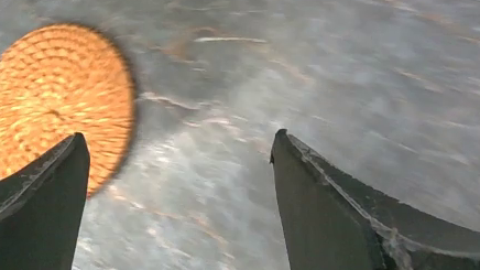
Operator: Turning the camera which way, right or left, would fail to move the brown coaster at (62, 88) toward the centre of the frame?
Robot: right
Operator: From which side should air be blown at the brown coaster at (62, 88) to move it toward the photo's middle, right or left?
Robot: left
